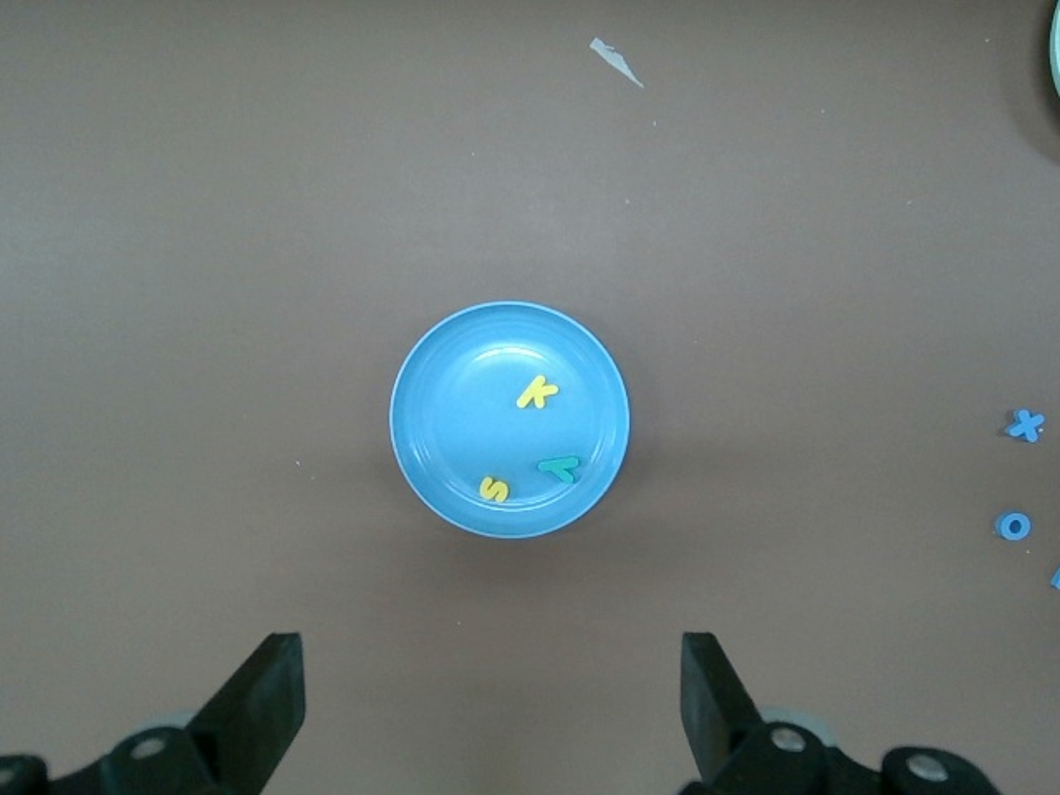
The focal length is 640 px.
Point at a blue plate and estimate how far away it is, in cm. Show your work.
Pixel: (509, 406)
Edges: (426, 335), (593, 503)
Size in pixels = sqrt((593 - 426)**2 + (503 - 335)**2) = 237 px
Physical size ~ 19.5 cm
Distance from the camera = focal length * physical size / size in pixels = 640 * 19.5 / 237 = 52.7 cm
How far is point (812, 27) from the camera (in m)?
0.506
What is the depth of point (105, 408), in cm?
56.0
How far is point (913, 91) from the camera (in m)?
0.510
